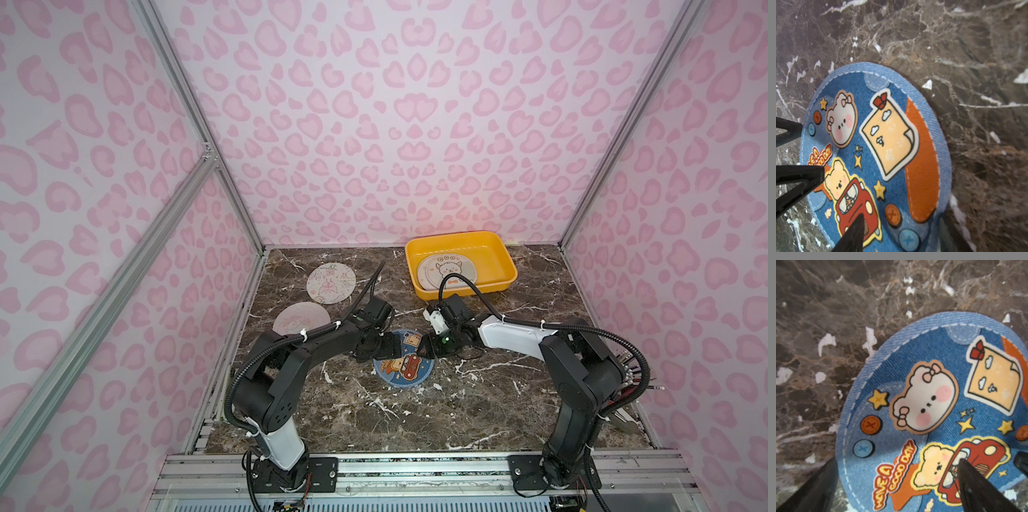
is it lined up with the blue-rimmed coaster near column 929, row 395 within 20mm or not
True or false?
false
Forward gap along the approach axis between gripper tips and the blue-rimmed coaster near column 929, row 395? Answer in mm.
around 21mm
